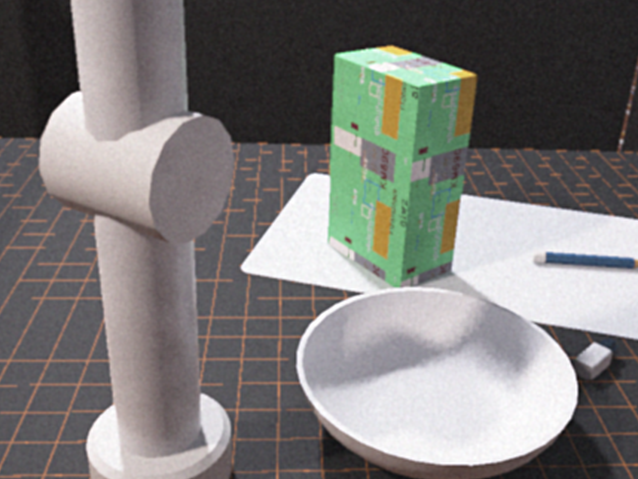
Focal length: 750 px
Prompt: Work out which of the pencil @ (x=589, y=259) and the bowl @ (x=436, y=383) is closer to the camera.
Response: the bowl

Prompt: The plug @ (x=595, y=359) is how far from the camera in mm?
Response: 524 mm

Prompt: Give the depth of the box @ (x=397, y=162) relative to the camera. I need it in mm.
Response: 576 mm

